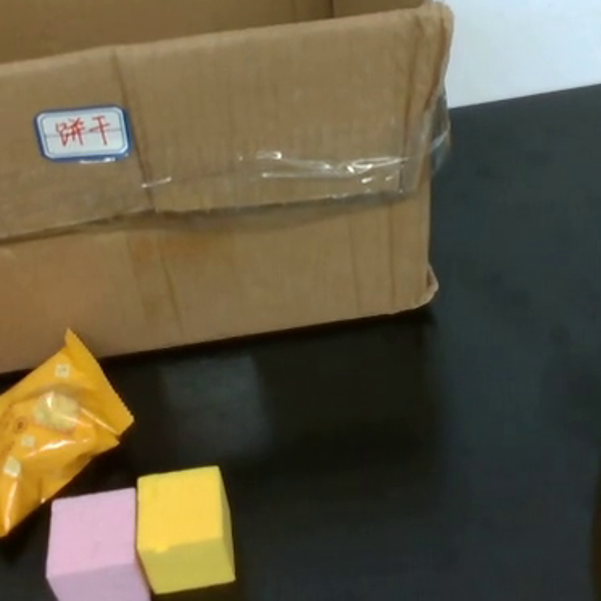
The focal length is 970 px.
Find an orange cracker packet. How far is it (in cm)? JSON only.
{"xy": [63, 414], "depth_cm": 46.3}
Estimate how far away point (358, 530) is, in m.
0.44
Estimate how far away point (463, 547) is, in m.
0.43
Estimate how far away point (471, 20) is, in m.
0.66
